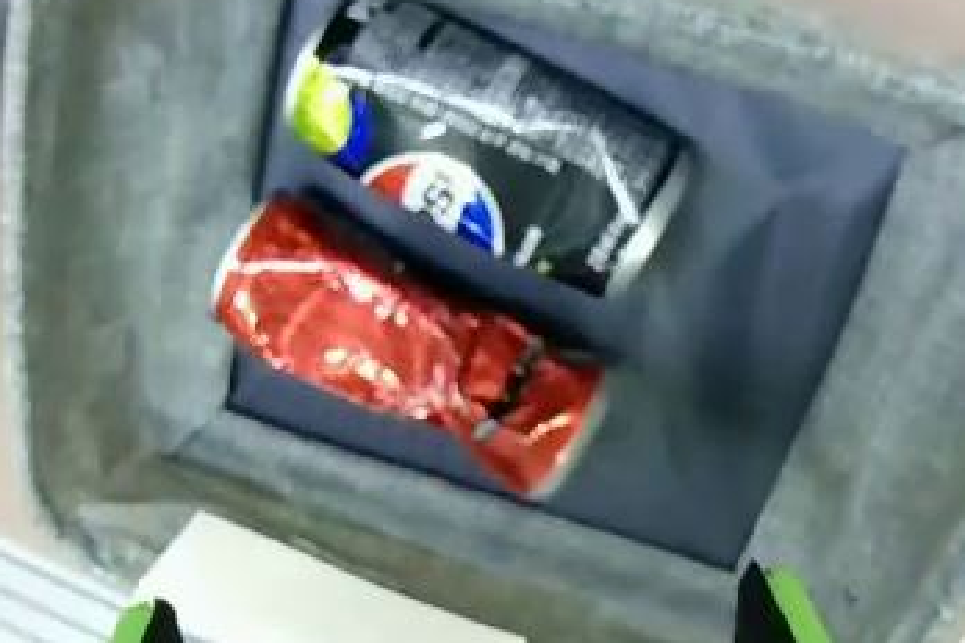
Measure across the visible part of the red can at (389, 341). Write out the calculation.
Real span ≈ 12.7 cm
Endpoints: (231, 252), (579, 448)
Span in the image = √((579 − 231)² + (448 − 252)²) = 399 px
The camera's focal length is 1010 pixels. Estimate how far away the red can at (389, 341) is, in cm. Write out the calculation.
Distance from the camera = focal length × real span / span in the image = 1010 × 12.7 / 399 = 32.1 cm
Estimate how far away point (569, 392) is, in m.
0.32
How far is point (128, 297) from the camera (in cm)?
34.8
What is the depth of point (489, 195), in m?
0.30
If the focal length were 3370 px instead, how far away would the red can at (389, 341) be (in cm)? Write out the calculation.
Distance from the camera = focal length × real span / span in the image = 3370 × 12.7 / 399 = 107.3 cm
